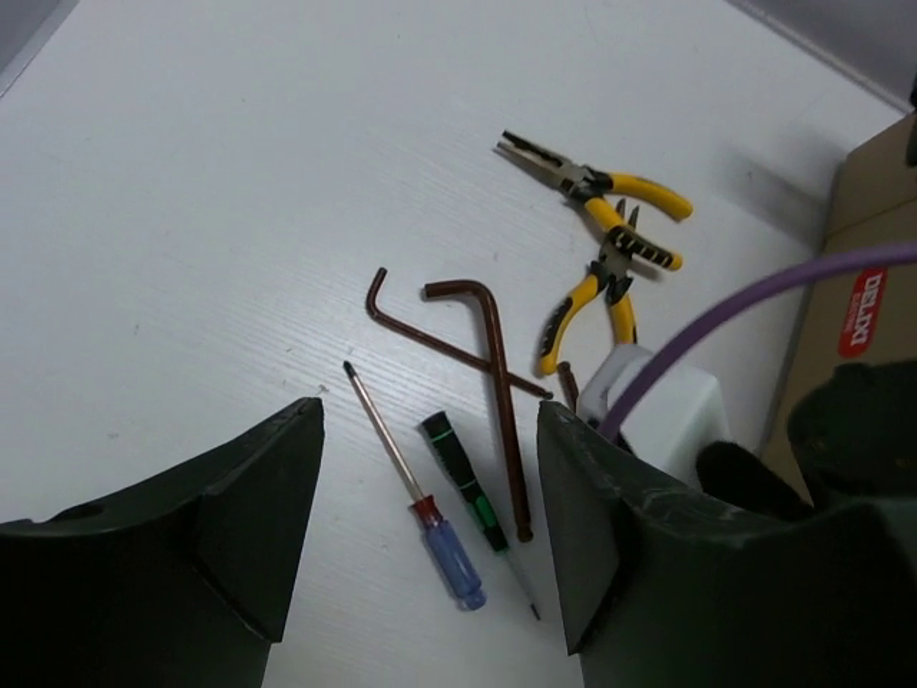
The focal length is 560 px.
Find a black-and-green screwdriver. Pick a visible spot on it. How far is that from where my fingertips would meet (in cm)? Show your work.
Where the fingertips would meet: pixel (427, 412), depth ≈ 14.9 cm
Black-and-green screwdriver: pixel (437, 429), depth ≈ 35.4 cm
Forward = object depth − fingertip depth = 35.4 − 14.9 = 20.5 cm
Right of the fingertips ≈ -0.1 cm
Down from the fingertips ≈ 3.3 cm
Distance = √(forward² + right² + down²) = √(20.5² + (-0.1)² + 3.3²) = 20.8 cm
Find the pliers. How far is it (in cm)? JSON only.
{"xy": [583, 185], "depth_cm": 42.0}
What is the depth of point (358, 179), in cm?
39.0
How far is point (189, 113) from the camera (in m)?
0.37
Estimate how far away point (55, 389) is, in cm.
31.5
